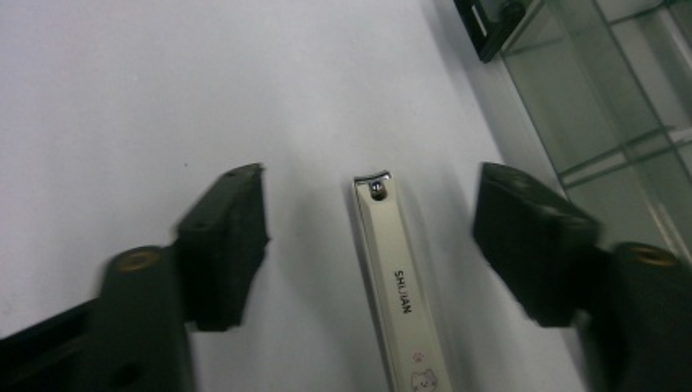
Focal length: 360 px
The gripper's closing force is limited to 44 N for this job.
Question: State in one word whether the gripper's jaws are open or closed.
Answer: Open

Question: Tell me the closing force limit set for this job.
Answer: The closing force limit is 44 N.

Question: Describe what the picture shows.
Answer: A cream nail clipper marked SHIJIAN lies on a white surface between the two black jaws of a gripper, with clear glass-like panels at the upper right.

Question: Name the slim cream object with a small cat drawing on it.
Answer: a nail clipper

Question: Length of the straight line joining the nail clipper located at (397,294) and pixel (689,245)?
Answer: approx. 2.6 in

